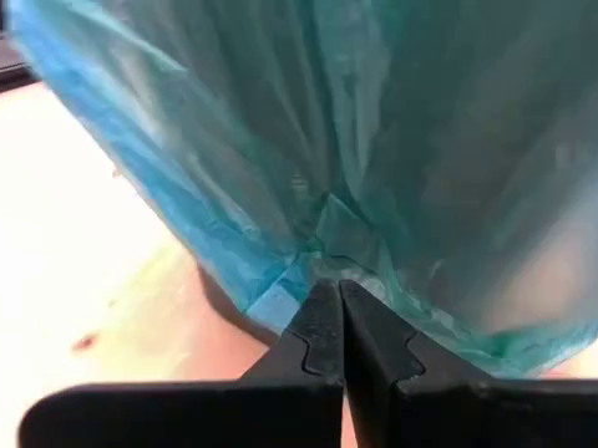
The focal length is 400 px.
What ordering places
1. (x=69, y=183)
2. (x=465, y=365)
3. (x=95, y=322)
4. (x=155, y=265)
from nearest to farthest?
(x=465, y=365) → (x=95, y=322) → (x=155, y=265) → (x=69, y=183)

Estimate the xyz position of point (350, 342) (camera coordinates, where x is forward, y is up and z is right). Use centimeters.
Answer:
(8.2, -2.4, 1.1)

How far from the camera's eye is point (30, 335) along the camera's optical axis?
20.4cm

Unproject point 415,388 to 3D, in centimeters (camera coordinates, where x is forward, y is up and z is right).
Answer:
(5.3, -2.2, 1.6)

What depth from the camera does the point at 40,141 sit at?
374 millimetres

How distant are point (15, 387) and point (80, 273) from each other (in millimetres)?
76

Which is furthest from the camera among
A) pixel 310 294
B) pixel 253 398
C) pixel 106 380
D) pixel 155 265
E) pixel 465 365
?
pixel 155 265

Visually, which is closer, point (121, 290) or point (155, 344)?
point (155, 344)

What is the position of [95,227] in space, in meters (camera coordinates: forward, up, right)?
(0.279, -0.002, -0.140)

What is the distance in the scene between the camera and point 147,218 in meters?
0.29

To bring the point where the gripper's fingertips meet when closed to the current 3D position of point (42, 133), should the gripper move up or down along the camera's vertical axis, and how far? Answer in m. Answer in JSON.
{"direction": "up", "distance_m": 0.107}

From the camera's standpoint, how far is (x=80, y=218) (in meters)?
0.29

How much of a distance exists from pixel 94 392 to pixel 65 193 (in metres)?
0.32

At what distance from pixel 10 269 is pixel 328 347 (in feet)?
0.81

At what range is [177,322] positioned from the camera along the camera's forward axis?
0.22 meters

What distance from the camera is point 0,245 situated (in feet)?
0.84

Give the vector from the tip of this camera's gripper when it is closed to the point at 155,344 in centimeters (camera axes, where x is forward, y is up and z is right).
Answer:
(9.7, -4.1, -8.5)

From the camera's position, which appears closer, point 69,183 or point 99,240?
point 99,240

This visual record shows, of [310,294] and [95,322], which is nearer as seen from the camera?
[310,294]

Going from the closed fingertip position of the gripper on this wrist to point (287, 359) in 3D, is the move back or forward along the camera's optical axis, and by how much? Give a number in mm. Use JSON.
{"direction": "back", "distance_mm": 47}

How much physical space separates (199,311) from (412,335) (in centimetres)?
17.6

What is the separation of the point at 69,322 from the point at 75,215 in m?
0.10

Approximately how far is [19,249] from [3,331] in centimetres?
6.9

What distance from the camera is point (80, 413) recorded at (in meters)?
0.03

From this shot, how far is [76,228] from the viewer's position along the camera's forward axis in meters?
0.28

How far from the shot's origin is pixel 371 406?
70mm

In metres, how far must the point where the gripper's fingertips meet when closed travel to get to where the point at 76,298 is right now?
0.18
